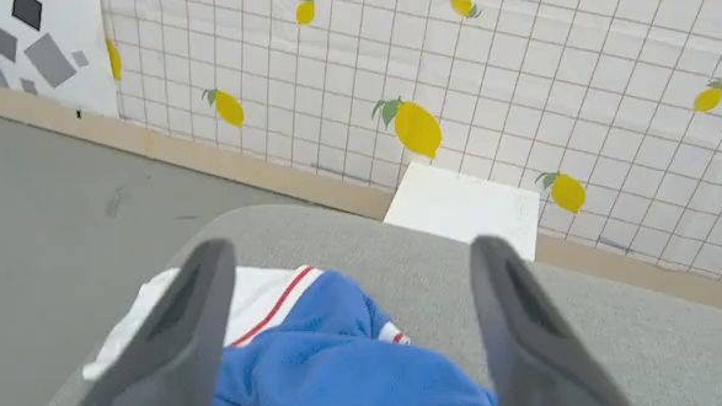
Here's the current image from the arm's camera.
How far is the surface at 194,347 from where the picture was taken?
approx. 8.4cm

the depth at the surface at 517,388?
approx. 8.3cm

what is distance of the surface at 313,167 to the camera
approx. 107.2cm

